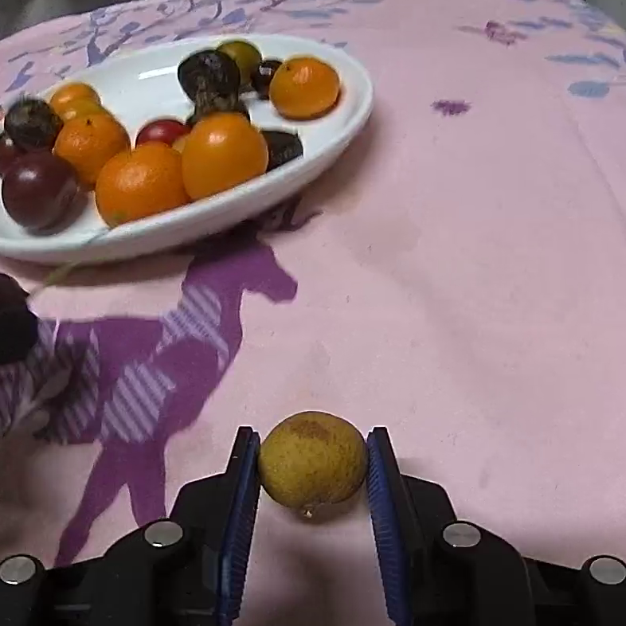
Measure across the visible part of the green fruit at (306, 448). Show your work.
True size ≈ 2.4 cm
Edges: (292, 415), (331, 503)
Size in the image = √((331 − 292)² + (503 − 415)²) = 96 px
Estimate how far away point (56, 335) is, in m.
0.19
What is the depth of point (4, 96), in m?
0.41
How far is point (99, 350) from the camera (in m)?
0.18
